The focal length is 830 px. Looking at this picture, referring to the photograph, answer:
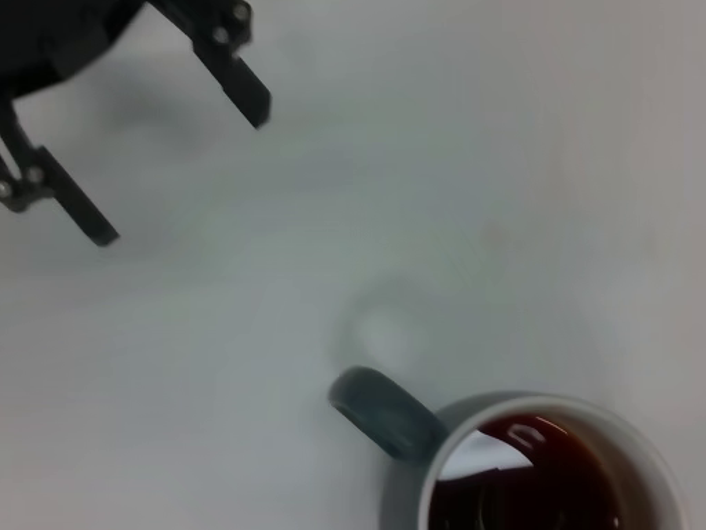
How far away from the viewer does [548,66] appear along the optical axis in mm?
373

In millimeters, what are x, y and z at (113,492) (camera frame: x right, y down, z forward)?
(-91, 87, 320)

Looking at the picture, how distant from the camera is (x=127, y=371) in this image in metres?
0.33

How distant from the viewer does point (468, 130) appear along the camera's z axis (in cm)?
36.4

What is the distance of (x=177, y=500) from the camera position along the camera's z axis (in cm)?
32.0

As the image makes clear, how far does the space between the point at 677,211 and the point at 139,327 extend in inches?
9.06

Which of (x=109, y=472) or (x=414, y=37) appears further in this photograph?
(x=414, y=37)

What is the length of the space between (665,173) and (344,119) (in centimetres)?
14.0

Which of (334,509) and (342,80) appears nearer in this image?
(334,509)

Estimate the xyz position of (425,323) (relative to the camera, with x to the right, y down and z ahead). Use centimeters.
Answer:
(3.0, 2.4, 34.2)

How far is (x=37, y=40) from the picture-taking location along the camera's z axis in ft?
0.84

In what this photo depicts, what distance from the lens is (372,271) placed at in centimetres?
34.6

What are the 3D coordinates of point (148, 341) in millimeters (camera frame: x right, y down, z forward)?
(-82, 31, 335)

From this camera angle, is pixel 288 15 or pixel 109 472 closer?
pixel 109 472

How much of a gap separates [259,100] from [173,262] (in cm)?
9.4

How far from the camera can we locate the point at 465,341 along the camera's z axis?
341mm

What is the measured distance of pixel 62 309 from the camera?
337 mm

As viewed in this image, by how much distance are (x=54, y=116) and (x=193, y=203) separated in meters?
0.07

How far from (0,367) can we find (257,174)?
0.13 m

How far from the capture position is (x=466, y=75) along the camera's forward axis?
371 millimetres

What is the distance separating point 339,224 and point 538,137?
0.10 metres
